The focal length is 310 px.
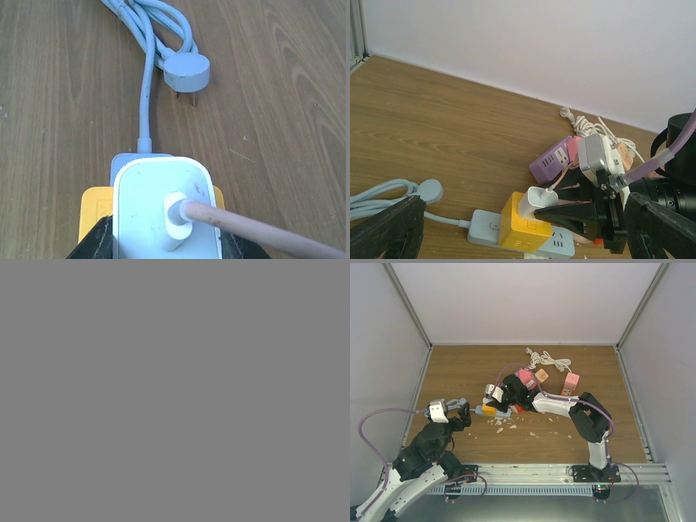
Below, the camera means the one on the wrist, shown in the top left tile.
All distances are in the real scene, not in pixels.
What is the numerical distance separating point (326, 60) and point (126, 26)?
202 mm

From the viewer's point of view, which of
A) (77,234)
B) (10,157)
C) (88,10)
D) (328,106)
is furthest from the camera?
(88,10)

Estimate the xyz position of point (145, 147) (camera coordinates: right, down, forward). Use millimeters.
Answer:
(-19, 13, 216)

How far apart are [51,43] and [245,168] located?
0.666 ft

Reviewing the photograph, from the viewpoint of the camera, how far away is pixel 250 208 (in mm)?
219

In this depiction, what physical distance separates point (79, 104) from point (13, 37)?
0.329 feet

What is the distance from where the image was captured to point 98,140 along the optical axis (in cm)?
23.2

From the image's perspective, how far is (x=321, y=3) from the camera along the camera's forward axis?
0.360 m

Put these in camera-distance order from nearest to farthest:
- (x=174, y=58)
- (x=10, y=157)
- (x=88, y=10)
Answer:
(x=10, y=157) → (x=174, y=58) → (x=88, y=10)

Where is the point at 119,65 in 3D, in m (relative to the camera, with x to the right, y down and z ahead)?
(-0.048, -0.057, 0.273)

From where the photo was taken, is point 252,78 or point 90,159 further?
point 252,78

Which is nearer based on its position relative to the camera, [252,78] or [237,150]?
[237,150]

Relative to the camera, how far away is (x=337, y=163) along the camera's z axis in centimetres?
24.7

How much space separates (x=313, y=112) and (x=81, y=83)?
0.664 feet

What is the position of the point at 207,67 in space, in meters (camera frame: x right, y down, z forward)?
(0.026, -0.046, 0.232)

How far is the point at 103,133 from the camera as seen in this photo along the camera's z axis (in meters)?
0.235

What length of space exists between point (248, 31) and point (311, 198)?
0.585ft

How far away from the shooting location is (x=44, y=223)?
19.6 cm

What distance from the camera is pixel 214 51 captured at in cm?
29.6

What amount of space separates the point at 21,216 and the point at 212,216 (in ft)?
0.577

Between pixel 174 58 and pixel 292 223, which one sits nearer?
pixel 292 223

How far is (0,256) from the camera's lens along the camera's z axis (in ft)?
0.601

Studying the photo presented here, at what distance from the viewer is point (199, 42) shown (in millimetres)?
301
